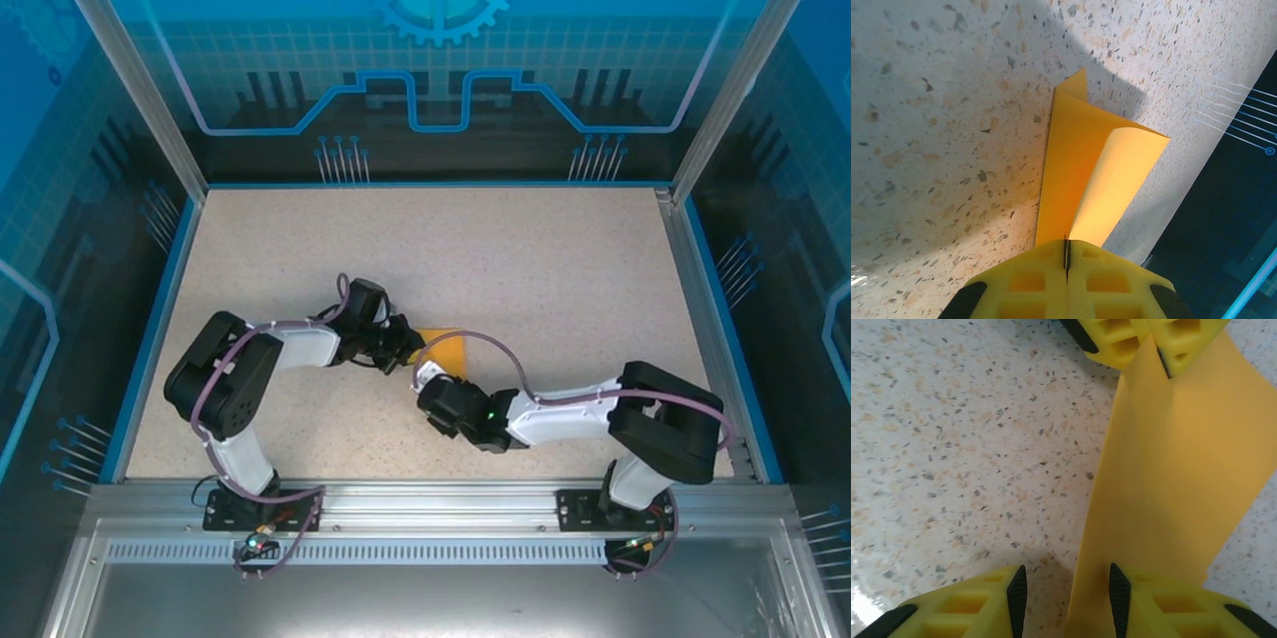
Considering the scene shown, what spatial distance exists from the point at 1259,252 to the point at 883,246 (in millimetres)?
724

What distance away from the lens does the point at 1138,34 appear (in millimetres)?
111

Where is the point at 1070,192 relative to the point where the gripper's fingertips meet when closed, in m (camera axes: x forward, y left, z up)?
(0.014, -0.002, 0.021)

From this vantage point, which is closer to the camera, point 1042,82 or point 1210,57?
point 1042,82

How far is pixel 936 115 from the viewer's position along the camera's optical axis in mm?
62

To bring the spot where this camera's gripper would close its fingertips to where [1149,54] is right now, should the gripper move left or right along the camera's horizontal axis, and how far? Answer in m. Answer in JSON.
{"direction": "right", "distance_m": 0.041}

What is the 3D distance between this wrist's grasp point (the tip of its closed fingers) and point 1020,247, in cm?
4.2

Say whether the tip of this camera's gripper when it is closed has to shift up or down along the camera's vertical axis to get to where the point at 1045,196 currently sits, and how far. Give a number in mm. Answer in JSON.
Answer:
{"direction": "up", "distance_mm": 18}

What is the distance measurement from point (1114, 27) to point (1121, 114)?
4.9 centimetres

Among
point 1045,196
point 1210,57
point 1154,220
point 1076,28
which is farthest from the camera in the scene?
point 1154,220

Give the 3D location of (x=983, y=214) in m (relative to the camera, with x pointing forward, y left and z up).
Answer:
(0.094, 0.029, -0.020)

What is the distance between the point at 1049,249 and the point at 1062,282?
1.9cm

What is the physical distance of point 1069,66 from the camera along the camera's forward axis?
8.8cm

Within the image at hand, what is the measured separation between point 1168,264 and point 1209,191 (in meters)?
0.21

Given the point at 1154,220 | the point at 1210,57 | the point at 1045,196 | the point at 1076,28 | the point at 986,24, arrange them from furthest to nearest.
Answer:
1. the point at 1154,220
2. the point at 1210,57
3. the point at 1045,196
4. the point at 1076,28
5. the point at 986,24

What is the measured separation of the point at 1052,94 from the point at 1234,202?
662mm

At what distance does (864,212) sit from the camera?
6.1 cm

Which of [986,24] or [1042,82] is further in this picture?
[1042,82]

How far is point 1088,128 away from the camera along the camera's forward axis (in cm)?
9.3

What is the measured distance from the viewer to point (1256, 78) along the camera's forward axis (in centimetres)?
48.0

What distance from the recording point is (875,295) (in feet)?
0.25

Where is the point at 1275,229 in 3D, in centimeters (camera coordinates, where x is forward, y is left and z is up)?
(56.0, -46.3, -15.4)

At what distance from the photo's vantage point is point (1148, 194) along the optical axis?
28.3 centimetres

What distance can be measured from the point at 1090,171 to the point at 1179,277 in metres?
0.69

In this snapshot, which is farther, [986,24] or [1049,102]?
[1049,102]

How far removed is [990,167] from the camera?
8.4 cm

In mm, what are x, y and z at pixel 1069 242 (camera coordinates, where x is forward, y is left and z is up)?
(85, -2, -27)
